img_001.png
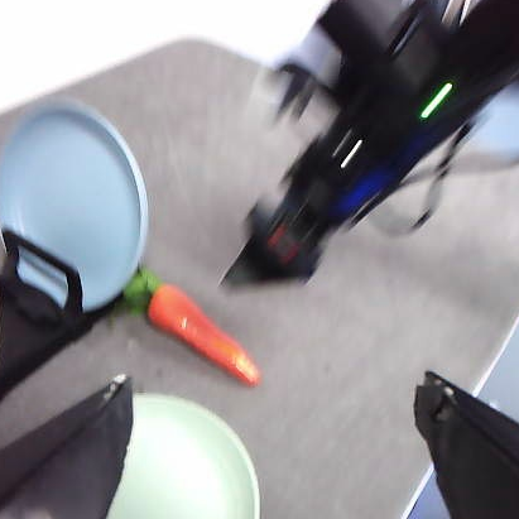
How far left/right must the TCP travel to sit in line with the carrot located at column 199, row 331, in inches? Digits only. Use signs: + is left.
3.1
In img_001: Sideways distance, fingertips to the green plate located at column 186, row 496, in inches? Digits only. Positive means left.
2.9
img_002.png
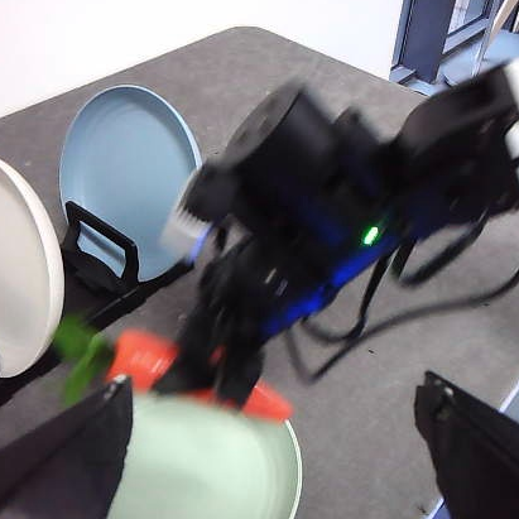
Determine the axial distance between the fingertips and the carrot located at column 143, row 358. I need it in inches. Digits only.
8.4
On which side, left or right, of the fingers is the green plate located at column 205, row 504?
left
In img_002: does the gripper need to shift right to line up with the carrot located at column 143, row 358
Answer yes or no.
no
